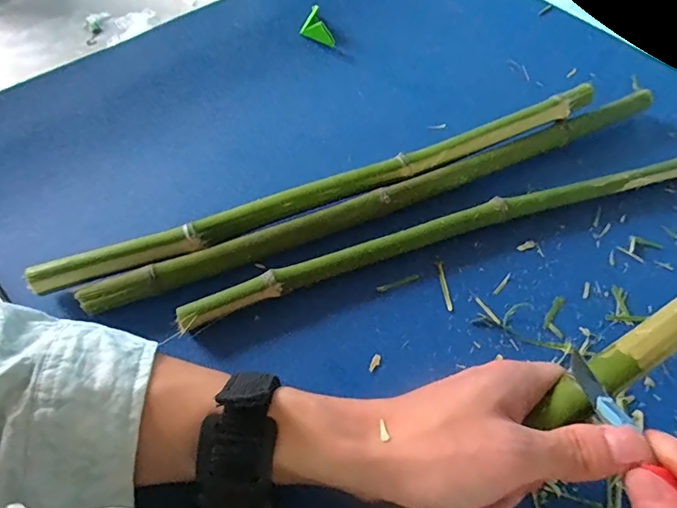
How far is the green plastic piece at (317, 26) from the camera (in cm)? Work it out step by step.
Opposite edges: (300, 28), (335, 46)
Real span: about 4.0 cm
Apparent span = sqrt((335 - 300)^2 + (46 - 28)^2) = 39 px
Focal length: about 460 px
Distance from the camera = focal length * real span / apparent span = 460 * 4.0 / 39 = 47.2 cm
